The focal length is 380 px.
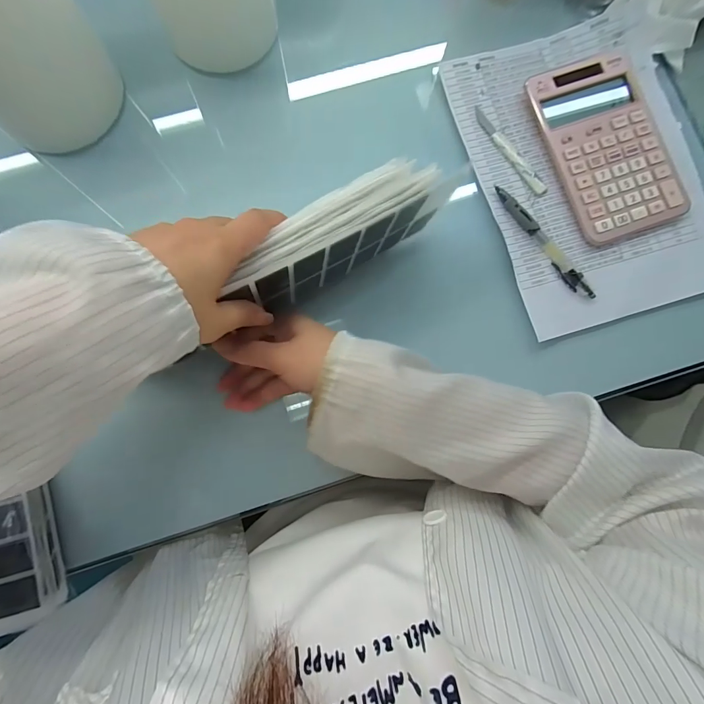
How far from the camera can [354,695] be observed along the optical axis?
18.5 cm

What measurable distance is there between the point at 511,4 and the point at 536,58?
0.083m

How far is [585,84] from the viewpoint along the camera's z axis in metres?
0.383

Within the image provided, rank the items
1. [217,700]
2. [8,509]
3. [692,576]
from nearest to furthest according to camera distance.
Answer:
[217,700], [692,576], [8,509]

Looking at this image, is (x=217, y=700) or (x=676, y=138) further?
(x=676, y=138)

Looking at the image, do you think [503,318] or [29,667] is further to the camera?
[503,318]

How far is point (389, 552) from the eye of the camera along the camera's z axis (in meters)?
0.257

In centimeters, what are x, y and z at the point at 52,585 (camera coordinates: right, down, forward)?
(-24.2, 18.8, 29.7)

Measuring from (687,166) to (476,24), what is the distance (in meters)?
0.271

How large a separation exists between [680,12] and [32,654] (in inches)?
29.01

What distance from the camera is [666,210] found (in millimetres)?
374

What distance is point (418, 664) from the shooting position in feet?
0.636

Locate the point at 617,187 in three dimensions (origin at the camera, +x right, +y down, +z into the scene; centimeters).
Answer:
(25.4, -15.7, 37.2)

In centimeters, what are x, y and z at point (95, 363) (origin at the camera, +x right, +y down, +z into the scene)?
(-11.4, 0.5, 16.5)

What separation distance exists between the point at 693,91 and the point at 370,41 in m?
0.364

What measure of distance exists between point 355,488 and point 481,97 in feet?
1.373

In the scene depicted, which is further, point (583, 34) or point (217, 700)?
point (583, 34)

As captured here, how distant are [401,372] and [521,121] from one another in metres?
0.307

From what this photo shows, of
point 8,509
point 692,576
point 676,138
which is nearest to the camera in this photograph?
point 692,576

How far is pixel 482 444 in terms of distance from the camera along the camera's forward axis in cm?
26.6

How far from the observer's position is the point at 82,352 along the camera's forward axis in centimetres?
16.2

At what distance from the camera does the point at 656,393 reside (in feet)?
2.176

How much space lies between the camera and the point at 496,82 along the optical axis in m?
0.393
